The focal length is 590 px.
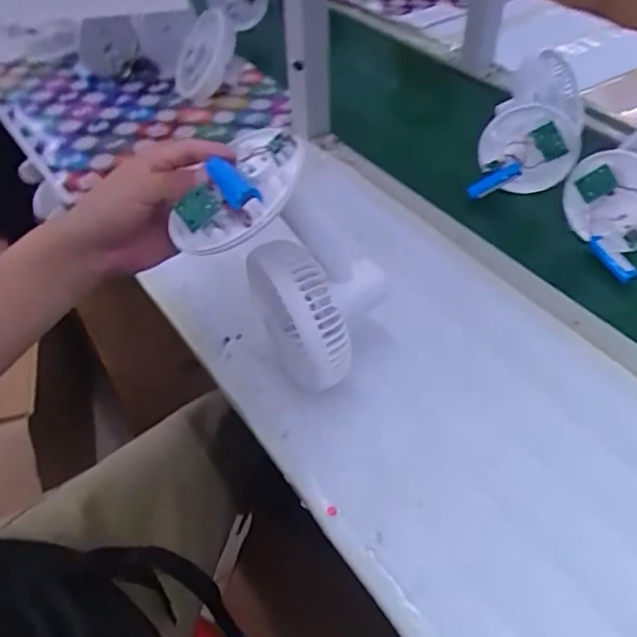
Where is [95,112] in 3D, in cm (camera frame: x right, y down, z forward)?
(-35.8, -33.2, 94.6)

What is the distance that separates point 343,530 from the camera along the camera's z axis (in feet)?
1.46

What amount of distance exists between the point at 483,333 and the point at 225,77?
2.414ft

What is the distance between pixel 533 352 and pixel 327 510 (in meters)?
0.26

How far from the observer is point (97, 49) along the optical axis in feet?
3.29

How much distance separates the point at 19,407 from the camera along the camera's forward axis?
1012 millimetres

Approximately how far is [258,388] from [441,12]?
37.13 inches

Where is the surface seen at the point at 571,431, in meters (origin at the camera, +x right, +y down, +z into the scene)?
(0.215, 0.097, 0.501)

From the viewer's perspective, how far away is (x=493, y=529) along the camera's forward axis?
0.45 m

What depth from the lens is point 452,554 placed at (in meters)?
0.43

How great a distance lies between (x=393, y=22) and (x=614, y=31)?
42.9 cm

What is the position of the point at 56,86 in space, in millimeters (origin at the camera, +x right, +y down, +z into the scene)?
(-454, -401, 1017)

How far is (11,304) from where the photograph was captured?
18.22 inches

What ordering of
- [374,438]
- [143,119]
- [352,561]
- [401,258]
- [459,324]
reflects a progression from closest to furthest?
[352,561] < [374,438] < [459,324] < [401,258] < [143,119]

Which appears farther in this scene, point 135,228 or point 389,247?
point 389,247

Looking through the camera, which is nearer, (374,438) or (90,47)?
(374,438)

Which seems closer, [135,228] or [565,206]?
[135,228]

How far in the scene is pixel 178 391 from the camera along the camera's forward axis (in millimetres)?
1290

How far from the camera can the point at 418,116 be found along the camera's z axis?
1.14 meters

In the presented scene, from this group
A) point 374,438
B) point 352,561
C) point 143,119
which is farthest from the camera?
point 143,119

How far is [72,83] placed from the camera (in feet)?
3.38

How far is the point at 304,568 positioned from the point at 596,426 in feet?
1.76

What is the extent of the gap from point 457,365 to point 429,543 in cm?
18.1
